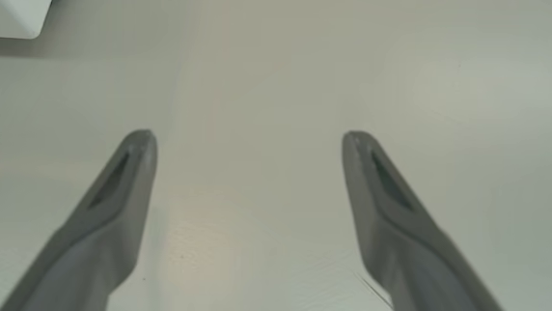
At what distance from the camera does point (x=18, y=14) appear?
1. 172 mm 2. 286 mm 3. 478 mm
2. 286 mm
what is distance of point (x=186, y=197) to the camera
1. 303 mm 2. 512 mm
1. 303 mm
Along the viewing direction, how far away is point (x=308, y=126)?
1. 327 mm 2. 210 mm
1. 327 mm
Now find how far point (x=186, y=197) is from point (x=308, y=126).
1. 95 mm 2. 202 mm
1. 95 mm
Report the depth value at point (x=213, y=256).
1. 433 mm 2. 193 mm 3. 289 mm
3. 289 mm
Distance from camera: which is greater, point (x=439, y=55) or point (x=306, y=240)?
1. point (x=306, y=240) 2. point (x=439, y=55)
2. point (x=439, y=55)
